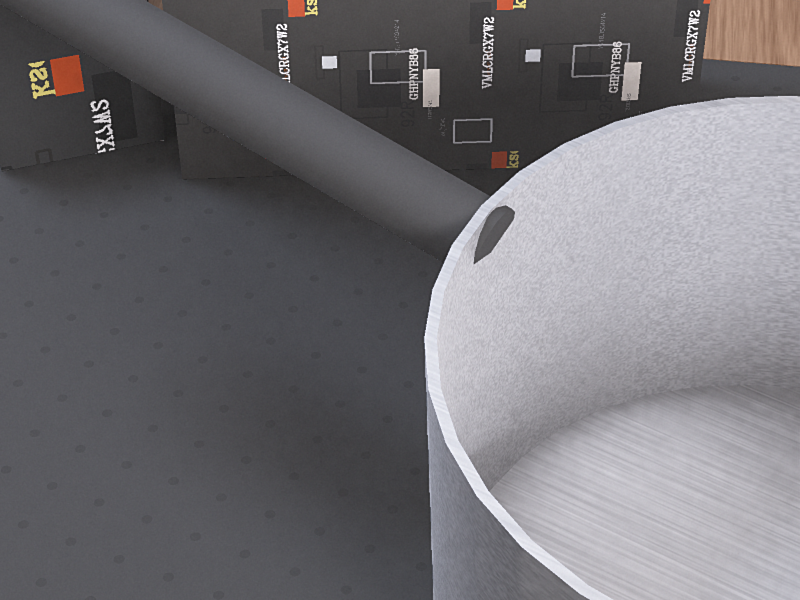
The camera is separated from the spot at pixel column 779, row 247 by 563 millimeters.
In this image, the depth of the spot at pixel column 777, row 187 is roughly 548 millimeters.
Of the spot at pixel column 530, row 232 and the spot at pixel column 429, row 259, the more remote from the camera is the spot at pixel column 429, row 259.
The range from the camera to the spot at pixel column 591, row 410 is 592 millimeters.
